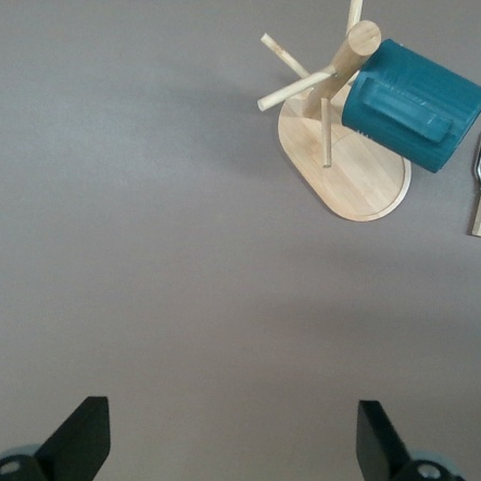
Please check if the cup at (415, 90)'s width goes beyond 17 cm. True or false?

False.

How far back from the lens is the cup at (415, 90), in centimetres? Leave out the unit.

32.6

